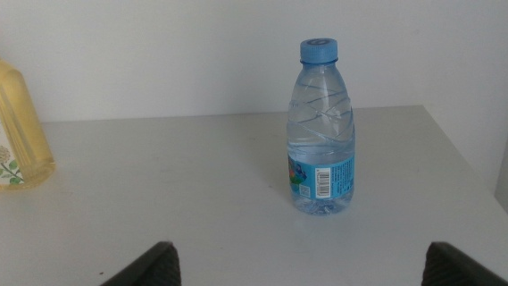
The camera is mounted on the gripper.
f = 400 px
**Someone mistakenly called the smaller of these two the bigger one. Which did they call bigger, the blue cap at [318, 48] or the bottle at [320, 115]?**
the blue cap

**If both were moved onto an empty tray, which would take up more of its surface, the blue cap at [318, 48] or the bottle at [320, 115]?**
the bottle

